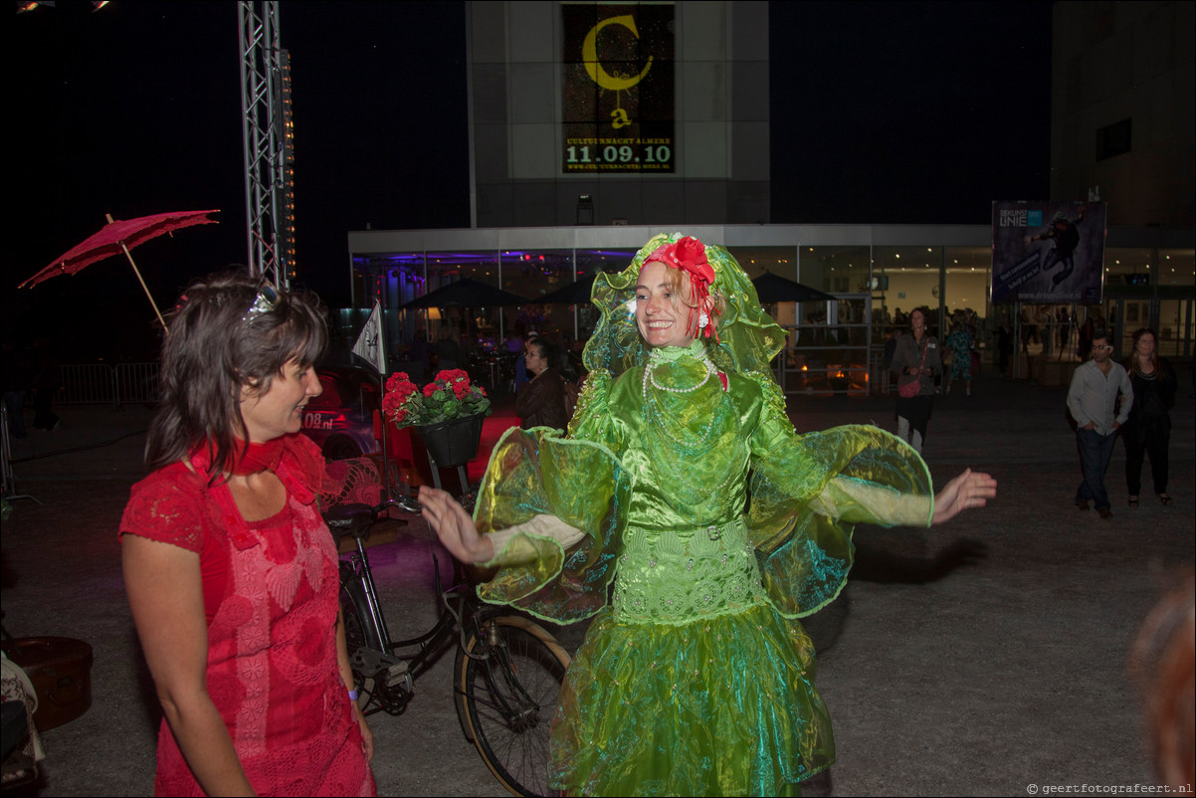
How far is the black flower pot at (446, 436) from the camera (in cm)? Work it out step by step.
Opposite edges: (416, 430), (485, 416)
True size ≈ 33.9 cm
Apparent size = √((485 − 416)² + (430 − 416)²) = 70 px
Focal length ≈ 860 px
Distance = focal length × true size ÷ apparent size = 860 × 33.9 ÷ 70 = 416.5 cm
